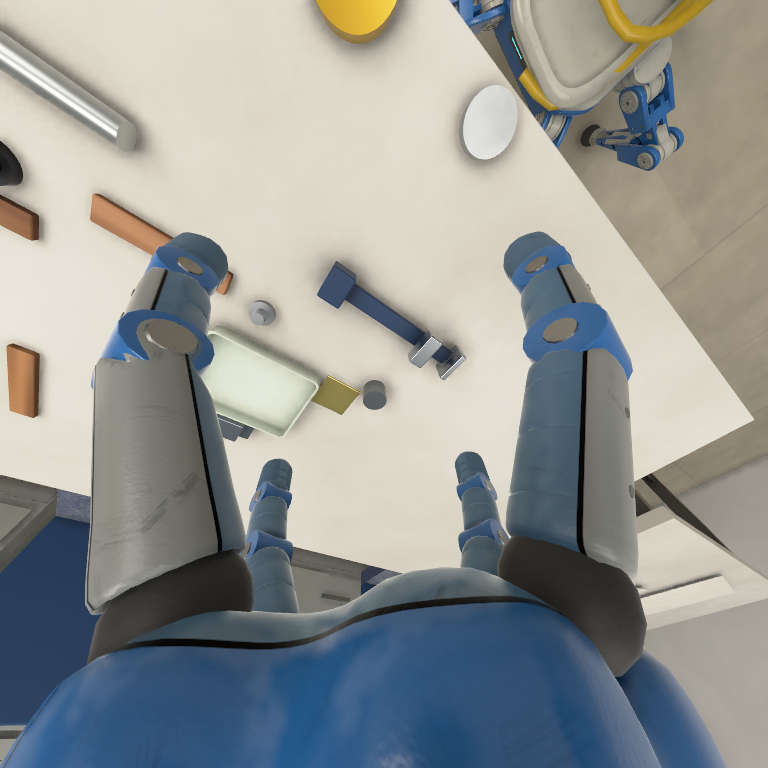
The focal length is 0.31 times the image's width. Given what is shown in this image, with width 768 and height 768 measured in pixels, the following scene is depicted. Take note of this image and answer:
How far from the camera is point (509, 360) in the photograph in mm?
367

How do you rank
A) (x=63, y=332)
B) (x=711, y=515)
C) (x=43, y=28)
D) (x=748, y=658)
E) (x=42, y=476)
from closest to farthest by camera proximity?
(x=43, y=28)
(x=63, y=332)
(x=42, y=476)
(x=748, y=658)
(x=711, y=515)

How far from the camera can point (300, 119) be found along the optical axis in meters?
0.221

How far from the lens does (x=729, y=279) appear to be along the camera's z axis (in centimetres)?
105.7

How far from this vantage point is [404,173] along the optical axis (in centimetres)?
24.5

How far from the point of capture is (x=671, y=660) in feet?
5.485

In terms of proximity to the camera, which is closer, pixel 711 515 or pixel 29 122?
pixel 29 122

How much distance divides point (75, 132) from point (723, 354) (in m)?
2.119

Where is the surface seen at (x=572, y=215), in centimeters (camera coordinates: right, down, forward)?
(18.9, -16.9, 27.1)

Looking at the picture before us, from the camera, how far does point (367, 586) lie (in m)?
1.368

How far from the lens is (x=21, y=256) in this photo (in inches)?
10.52

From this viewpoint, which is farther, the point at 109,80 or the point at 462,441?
the point at 462,441

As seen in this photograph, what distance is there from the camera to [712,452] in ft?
5.575

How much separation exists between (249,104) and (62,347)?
349 mm

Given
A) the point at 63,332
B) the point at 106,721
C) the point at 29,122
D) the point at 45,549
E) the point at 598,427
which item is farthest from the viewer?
the point at 45,549

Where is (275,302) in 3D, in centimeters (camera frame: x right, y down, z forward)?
(-12.3, -9.2, 30.6)

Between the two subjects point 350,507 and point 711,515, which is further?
point 711,515

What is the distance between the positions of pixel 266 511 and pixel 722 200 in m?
1.565

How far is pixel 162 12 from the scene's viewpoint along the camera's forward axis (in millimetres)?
187

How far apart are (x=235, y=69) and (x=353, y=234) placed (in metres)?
0.137

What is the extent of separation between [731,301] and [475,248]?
1583mm

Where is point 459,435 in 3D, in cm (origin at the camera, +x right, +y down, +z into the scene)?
(12.5, 8.6, 44.8)

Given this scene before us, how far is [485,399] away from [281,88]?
39.6cm
